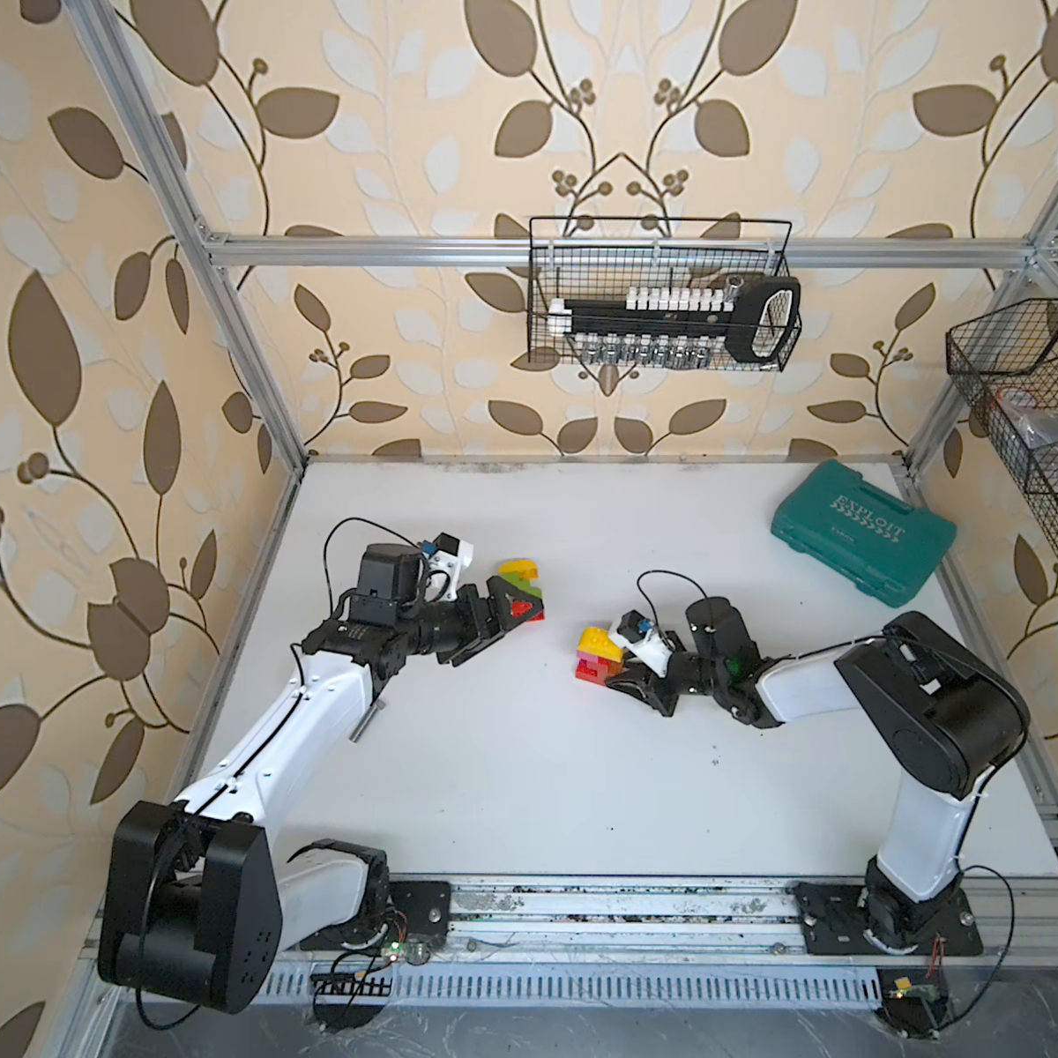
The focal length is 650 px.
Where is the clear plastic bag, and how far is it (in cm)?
(1034, 425), 73.9 cm
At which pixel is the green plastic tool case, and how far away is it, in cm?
(886, 546), 105.0 cm
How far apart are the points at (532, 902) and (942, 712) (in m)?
0.522
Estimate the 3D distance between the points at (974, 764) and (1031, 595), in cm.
62.8
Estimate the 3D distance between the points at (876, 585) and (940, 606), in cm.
11.8
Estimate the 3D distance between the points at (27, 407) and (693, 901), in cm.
90.9
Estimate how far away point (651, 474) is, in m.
1.229
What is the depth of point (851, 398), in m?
1.147
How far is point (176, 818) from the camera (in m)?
0.423
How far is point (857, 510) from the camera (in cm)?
108.6
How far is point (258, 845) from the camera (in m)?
0.412
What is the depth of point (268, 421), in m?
1.171
